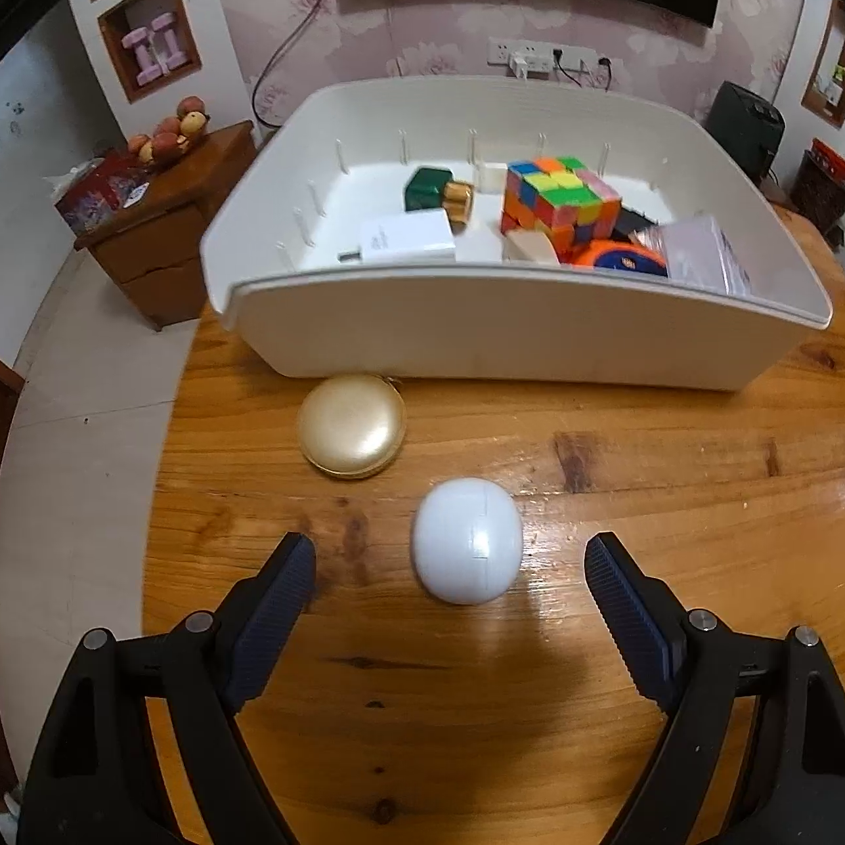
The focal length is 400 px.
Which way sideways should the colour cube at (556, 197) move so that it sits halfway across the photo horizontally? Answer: left
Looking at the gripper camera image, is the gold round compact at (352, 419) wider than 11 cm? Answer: no
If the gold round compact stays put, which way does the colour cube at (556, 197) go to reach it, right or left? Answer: left
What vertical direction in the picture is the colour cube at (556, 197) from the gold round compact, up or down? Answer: up
